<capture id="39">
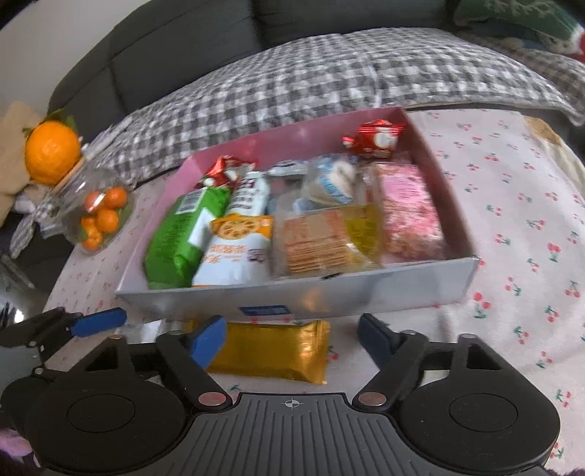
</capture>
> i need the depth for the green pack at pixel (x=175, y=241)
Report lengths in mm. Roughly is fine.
About 200 mm from the camera.
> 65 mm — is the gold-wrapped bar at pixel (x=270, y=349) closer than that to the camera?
no
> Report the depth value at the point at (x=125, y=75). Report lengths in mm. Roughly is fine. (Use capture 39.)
Maybe 700 mm.
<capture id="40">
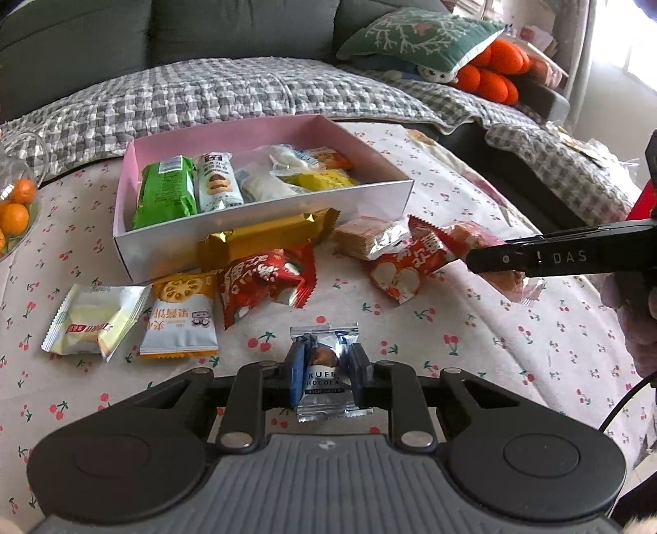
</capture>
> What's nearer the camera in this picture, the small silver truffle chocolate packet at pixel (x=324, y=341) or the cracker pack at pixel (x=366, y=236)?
Closer: the small silver truffle chocolate packet
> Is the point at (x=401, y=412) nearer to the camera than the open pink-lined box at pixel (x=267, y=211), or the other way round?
Looks like the point at (x=401, y=412).
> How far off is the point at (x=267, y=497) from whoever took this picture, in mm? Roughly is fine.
43 mm from the camera.
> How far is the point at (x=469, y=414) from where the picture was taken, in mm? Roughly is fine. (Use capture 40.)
The camera is 66 mm from the point at (x=469, y=414).
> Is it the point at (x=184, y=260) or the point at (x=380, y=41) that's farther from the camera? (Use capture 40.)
Probably the point at (x=380, y=41).
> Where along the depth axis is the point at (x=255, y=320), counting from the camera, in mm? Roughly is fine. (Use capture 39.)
It's 180 mm away.
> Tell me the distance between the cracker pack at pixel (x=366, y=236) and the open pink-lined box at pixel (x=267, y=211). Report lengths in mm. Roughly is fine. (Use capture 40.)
Around 73 mm.
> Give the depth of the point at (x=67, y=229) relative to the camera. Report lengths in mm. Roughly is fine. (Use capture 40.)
Around 235 mm.
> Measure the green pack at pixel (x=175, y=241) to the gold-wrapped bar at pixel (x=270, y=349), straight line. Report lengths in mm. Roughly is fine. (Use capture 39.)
Approximately 112 mm.
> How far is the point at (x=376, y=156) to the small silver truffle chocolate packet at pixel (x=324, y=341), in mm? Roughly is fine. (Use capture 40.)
Around 226 mm, point to point.
